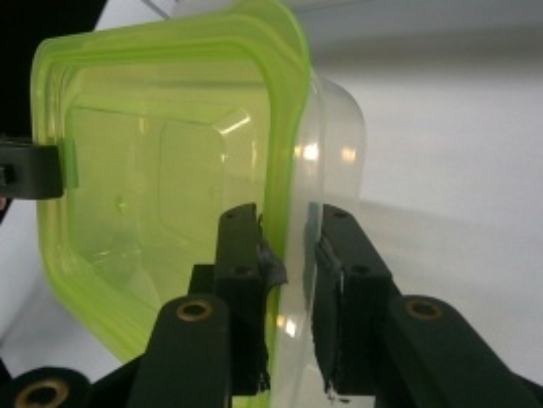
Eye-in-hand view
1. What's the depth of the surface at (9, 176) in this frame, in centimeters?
18.5
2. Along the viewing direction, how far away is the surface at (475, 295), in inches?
6.0
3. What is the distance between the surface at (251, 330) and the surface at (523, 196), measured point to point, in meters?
0.122
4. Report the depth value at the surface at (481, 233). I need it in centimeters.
15.8
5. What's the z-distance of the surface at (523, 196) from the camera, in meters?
0.154
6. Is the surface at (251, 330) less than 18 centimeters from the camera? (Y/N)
Y.
